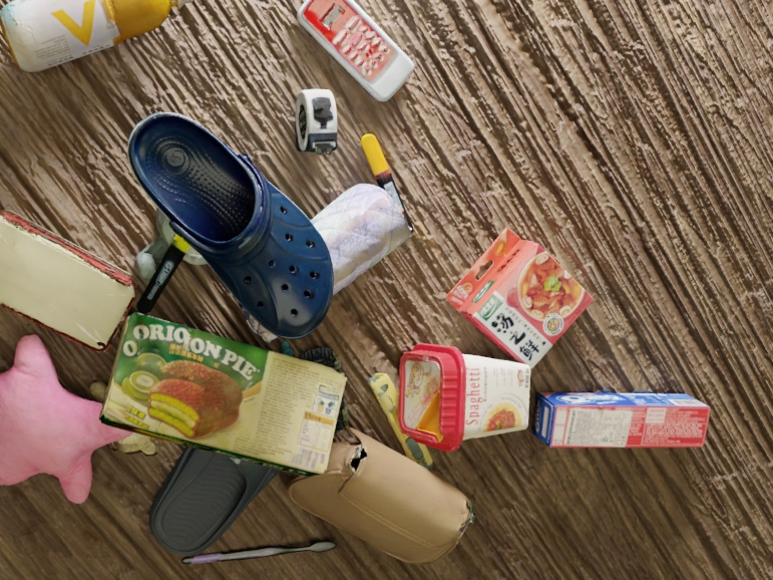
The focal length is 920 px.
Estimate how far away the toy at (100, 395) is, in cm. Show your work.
Opposite edges: (91, 383), (154, 455)
True span ≈ 10.6 cm
Span in the image = √((154 − 91)² + (455 − 383)²) = 96 px
Depth = focal length × true span / span in the image = 920 × 10.6 / 96 = 101.6 cm
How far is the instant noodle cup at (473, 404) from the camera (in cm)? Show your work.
Opposite edges: (399, 399), (530, 399)
True span ≈ 15.0 cm
Span in the image = 530 − 399 = 131 px
Depth = focal length × true span / span in the image = 920 × 15.0 / 131 = 105.3 cm
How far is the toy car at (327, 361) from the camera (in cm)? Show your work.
Opposite edges: (304, 349), (345, 427)
True span ≈ 10.2 cm
Span in the image = √((345 − 304)² + (427 − 349)²) = 88 px
Depth = focal length × true span / span in the image = 920 × 10.2 / 88 = 106.6 cm
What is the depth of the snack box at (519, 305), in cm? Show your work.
Opposite edges: (477, 259), (563, 334)
True span ≈ 13.3 cm
Span in the image = √((563 − 477)² + (334 − 259)²) = 114 px
Depth = focal length × true span / span in the image = 920 × 13.3 / 114 = 107.3 cm
